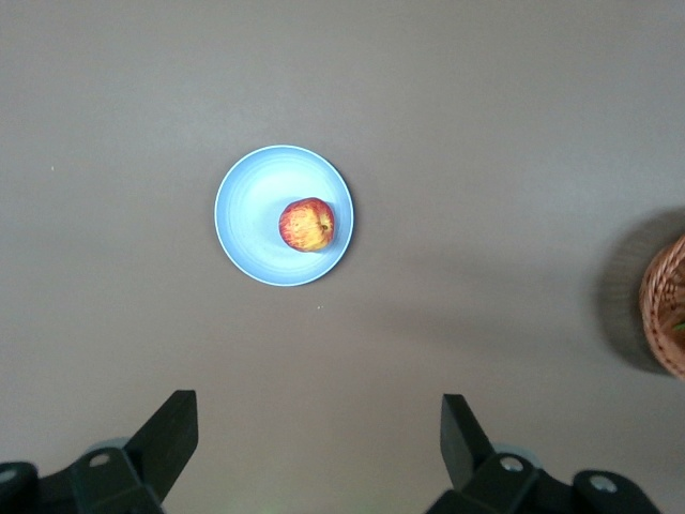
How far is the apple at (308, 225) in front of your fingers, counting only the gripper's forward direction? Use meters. 0.383 m
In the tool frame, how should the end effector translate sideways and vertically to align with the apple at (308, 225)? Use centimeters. 3.9 cm left, 7.6 cm up
